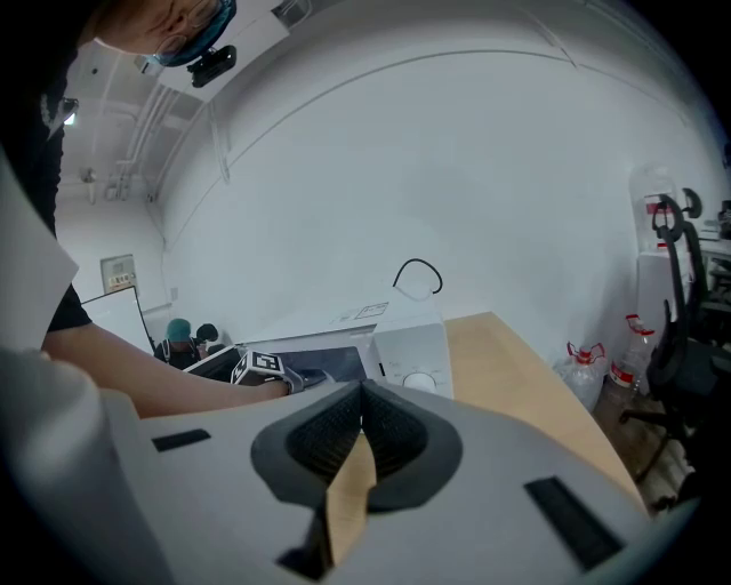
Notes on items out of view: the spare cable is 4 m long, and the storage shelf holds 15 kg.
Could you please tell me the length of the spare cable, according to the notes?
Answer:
4 m
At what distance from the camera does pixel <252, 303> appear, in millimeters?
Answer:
1007
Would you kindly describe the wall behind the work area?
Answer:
It is a plain, white wall.
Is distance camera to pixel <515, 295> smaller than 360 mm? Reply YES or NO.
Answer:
NO
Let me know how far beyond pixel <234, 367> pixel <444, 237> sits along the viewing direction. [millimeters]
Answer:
339
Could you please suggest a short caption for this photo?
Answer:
Wrist-camera view of a gripper in a workspace
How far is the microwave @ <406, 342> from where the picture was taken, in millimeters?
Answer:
180
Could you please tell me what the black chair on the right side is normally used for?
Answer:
Sitting on
